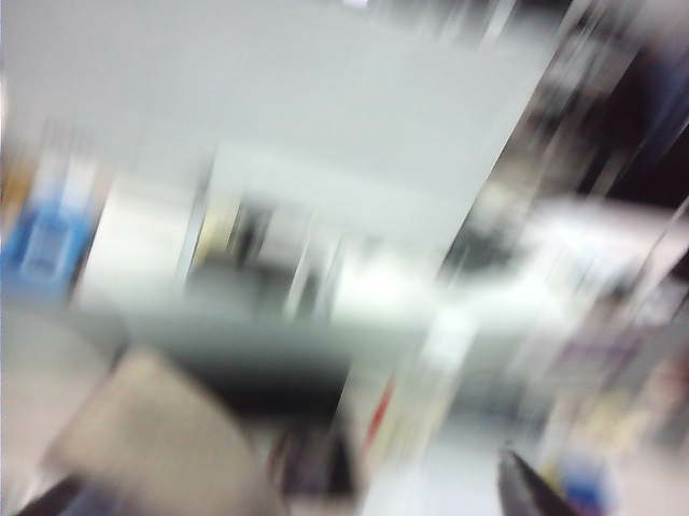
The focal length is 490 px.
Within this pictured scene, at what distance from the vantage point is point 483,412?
23.31 inches

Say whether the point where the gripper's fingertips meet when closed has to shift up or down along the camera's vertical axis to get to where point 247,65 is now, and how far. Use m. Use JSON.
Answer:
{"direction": "up", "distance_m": 0.229}

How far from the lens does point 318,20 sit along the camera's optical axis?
1.500 ft

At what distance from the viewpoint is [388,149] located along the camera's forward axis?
21.10 inches

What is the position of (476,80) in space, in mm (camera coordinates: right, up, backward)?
(123, 180, -491)

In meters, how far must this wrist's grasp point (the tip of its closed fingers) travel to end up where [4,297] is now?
0.428

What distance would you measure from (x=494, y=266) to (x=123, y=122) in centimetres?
55.8

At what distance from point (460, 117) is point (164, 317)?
1.172 feet

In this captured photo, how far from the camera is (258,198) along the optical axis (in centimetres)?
57.8

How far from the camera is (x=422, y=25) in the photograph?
1.515ft

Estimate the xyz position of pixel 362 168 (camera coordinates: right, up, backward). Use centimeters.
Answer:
(1.0, 10.3, -55.1)

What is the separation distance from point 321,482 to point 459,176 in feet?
1.177

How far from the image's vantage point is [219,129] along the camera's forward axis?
0.526m

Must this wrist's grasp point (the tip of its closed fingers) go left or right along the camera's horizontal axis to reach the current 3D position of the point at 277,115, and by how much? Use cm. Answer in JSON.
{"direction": "left", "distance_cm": 7.1}

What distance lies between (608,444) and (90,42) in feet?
2.448

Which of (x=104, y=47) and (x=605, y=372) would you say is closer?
(x=104, y=47)

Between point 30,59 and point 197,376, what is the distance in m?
0.356

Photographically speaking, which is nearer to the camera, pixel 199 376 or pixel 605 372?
pixel 199 376

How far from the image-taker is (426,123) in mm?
518

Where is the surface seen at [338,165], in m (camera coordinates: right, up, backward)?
(-0.017, 0.106, -0.548)

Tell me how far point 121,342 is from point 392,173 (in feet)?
1.084

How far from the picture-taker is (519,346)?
1.916ft

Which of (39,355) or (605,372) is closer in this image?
(39,355)

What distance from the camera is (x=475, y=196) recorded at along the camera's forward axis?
57.6 centimetres

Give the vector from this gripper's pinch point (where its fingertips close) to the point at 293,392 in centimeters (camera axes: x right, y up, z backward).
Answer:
(-5.4, -10.2, -41.7)
